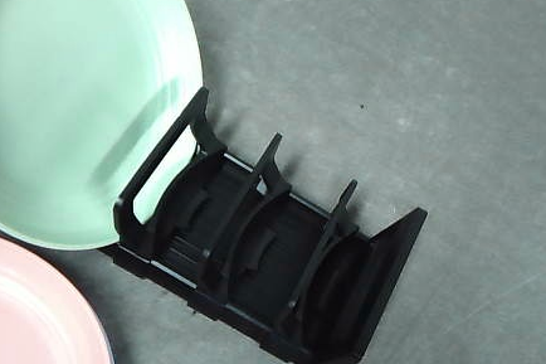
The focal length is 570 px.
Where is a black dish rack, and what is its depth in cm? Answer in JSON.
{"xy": [276, 266], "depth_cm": 41.6}
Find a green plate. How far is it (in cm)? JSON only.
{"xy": [47, 71], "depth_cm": 33.8}
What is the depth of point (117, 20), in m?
0.371
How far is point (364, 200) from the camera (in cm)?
46.6
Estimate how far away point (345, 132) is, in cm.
48.4
